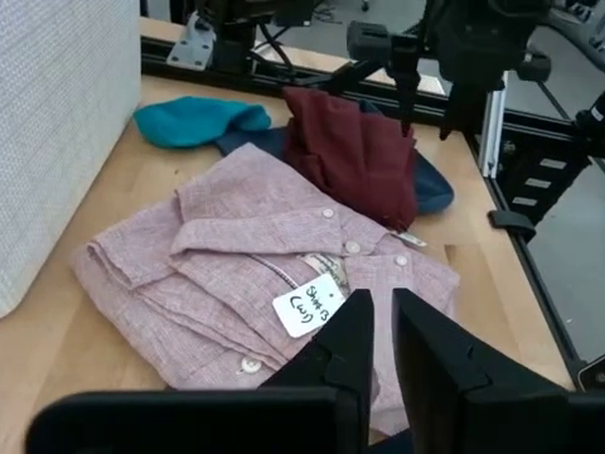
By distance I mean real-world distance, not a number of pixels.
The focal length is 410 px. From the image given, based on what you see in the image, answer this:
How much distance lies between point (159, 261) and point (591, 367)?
14.34 inches

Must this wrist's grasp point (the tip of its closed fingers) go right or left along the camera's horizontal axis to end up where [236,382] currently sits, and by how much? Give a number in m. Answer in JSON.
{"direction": "left", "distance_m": 0.062}

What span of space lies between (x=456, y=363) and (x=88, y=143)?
400 mm

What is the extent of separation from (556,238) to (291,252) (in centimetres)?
202.5

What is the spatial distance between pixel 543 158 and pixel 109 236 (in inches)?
25.82

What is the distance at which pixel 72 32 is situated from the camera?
0.32 meters

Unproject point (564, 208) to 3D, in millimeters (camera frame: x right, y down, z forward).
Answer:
(1429, -101, 2098)

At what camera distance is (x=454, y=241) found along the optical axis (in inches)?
17.64

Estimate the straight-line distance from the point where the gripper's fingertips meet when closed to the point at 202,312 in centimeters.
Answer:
20.4

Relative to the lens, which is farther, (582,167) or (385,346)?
(582,167)

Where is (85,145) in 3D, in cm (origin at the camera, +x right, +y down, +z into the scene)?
(-19.0, -7.2, 37.7)

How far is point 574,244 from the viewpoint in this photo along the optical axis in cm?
190.6

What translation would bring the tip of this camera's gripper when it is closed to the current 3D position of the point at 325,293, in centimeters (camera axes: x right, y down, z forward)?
(-0.2, 3.0, 20.1)

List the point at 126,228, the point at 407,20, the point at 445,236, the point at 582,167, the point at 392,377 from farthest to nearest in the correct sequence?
the point at 407,20, the point at 582,167, the point at 445,236, the point at 126,228, the point at 392,377

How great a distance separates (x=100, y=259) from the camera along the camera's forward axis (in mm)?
301

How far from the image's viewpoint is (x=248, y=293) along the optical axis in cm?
30.1

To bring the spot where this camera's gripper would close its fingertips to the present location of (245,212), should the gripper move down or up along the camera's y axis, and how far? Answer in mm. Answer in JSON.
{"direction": "up", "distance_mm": 33}

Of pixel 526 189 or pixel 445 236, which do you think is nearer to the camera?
pixel 445 236

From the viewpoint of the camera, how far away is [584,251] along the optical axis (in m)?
1.88

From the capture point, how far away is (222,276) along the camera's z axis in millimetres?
304

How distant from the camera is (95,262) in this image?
0.32m

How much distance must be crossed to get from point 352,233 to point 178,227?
14.3cm

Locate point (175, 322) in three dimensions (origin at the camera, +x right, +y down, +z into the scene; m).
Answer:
(-0.085, 0.065, 0.285)

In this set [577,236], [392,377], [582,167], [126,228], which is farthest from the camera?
[577,236]

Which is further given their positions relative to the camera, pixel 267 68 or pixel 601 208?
pixel 601 208

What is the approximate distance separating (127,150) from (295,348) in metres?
0.31

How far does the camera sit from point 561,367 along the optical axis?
0.35 metres
